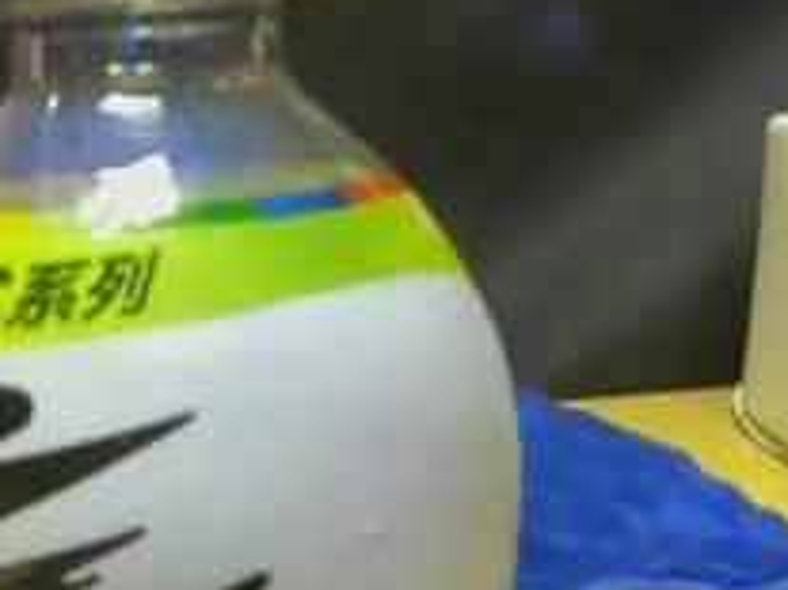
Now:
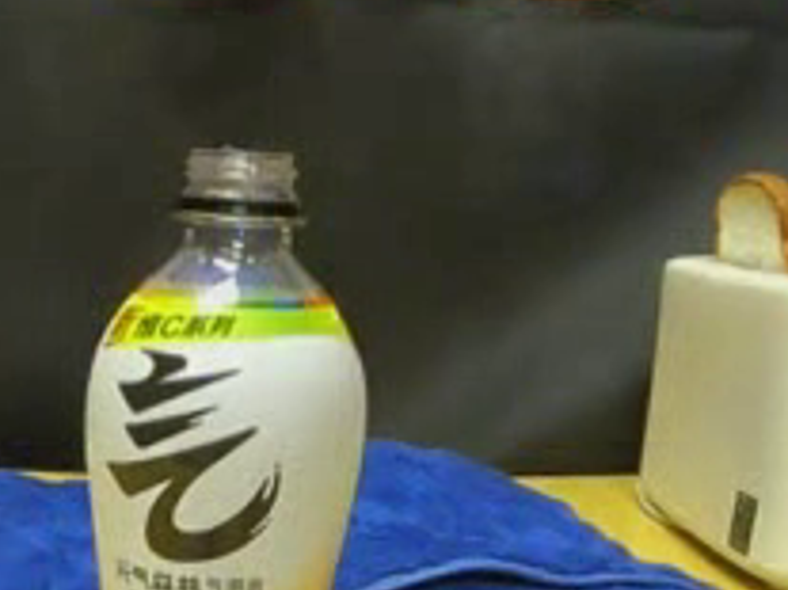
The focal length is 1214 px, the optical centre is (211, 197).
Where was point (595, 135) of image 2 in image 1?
out of view
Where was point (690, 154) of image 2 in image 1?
out of view
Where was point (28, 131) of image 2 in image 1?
out of view
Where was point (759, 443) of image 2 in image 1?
out of view
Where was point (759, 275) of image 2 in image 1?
out of view
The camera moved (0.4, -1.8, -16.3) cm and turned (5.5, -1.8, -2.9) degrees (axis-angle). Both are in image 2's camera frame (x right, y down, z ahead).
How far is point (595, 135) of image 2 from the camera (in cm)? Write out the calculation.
Match in image 1: out of view, so can't triangulate
Depth by eye ≈ 71.5 cm
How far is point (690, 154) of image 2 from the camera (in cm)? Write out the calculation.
Match in image 1: out of view, so can't triangulate
Depth by eye ≈ 72.2 cm
